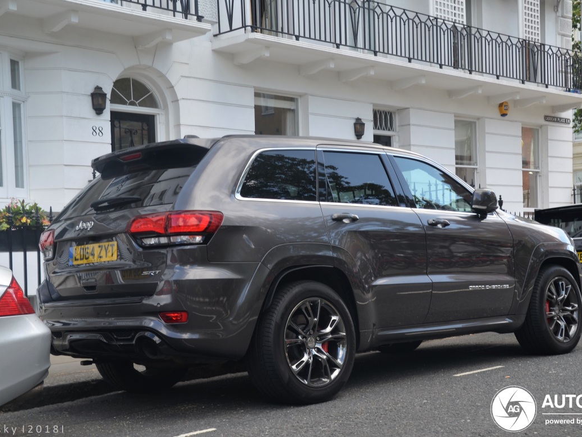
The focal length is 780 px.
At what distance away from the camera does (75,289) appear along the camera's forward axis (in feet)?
17.0

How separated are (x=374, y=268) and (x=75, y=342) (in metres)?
2.13

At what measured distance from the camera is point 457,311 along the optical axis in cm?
628

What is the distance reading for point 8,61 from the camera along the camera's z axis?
11.5 m

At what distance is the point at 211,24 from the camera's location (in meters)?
13.7

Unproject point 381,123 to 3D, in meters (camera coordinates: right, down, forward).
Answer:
(1.94, -2.02, 16.67)

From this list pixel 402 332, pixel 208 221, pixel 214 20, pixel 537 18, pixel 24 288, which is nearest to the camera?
pixel 208 221

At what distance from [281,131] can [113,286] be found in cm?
1026

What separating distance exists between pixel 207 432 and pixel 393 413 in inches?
47.8

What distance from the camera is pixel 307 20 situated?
14.8m

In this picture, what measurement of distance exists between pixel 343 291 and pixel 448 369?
170cm

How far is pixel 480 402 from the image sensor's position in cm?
526

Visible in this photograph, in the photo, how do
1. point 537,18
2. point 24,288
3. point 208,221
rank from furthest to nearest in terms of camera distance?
point 537,18
point 24,288
point 208,221

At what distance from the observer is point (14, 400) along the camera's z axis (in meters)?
4.12

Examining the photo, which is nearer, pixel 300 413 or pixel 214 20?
pixel 300 413

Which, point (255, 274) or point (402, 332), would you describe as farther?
point (402, 332)

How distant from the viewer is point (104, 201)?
16.8ft

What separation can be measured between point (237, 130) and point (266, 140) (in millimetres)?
8481

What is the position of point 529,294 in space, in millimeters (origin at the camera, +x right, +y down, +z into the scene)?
(2149, 682, 6976)

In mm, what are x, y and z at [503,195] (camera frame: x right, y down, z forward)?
(5174, -557, 18906)

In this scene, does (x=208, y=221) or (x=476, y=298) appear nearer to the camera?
(x=208, y=221)

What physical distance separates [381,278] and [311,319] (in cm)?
74

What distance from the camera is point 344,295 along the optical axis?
18.3 ft
